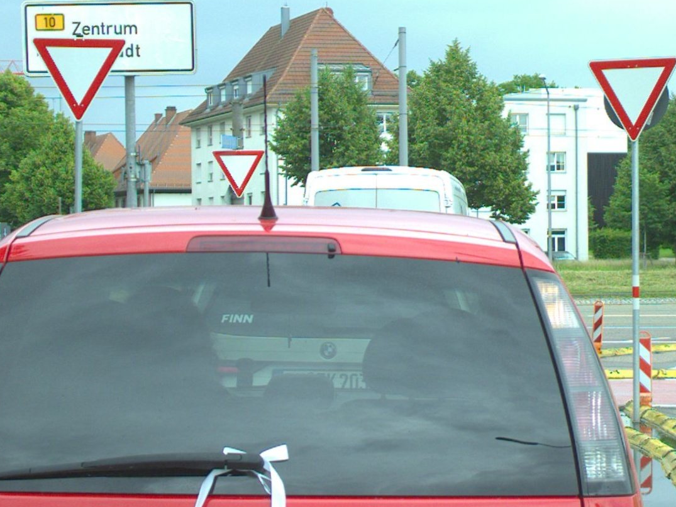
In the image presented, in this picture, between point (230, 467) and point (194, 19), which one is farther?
point (194, 19)

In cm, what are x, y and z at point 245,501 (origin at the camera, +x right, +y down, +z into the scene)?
(-17, 45, 394)

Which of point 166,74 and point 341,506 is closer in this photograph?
point 341,506

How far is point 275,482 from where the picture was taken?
3962 mm

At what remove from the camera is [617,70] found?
19203 mm

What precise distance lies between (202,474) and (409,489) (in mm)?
401

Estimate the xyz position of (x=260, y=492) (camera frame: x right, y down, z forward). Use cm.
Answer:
(-14, 43, 392)

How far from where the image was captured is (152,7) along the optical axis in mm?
23275

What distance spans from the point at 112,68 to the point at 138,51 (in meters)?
0.29

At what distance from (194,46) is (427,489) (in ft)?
64.5

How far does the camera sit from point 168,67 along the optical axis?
2328 centimetres

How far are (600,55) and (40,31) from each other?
6.59m

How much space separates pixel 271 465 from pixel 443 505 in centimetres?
35

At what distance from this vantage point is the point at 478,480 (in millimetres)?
3924

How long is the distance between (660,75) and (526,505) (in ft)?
50.7

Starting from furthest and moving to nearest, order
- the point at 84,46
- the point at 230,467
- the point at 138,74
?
the point at 138,74 → the point at 84,46 → the point at 230,467

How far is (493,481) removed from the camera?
3956mm

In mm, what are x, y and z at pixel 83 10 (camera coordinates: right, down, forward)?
(-2717, -2582, 23193)

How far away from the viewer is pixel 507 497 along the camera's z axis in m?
4.01

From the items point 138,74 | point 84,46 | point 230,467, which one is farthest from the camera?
point 138,74

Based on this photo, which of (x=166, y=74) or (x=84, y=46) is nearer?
(x=84, y=46)

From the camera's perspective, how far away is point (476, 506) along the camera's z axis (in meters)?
4.12

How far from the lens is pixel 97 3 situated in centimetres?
2319
